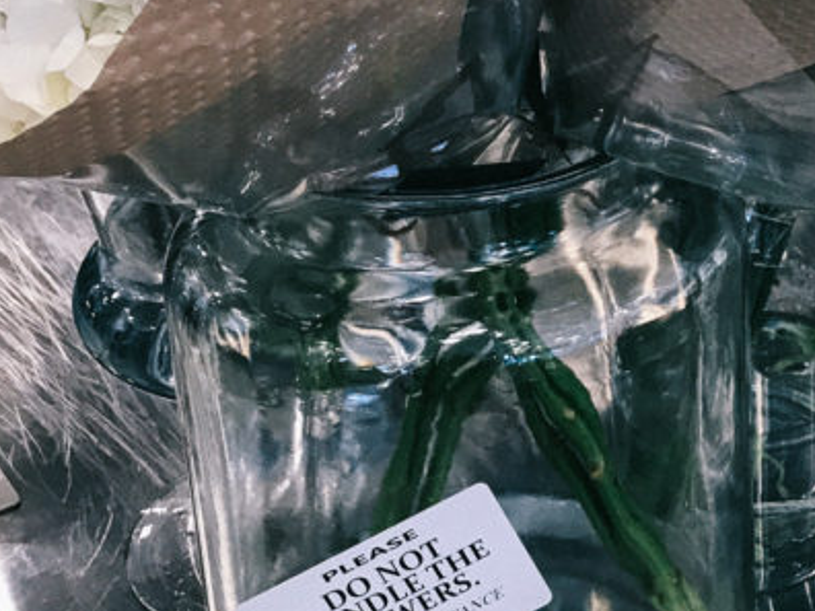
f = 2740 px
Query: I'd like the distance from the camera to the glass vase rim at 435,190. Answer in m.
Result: 1.146 metres
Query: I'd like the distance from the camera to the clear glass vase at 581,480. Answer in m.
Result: 1.242 metres
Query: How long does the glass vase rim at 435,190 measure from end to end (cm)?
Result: 16.5 centimetres
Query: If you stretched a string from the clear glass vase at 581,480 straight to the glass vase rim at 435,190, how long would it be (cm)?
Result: 17.6 centimetres
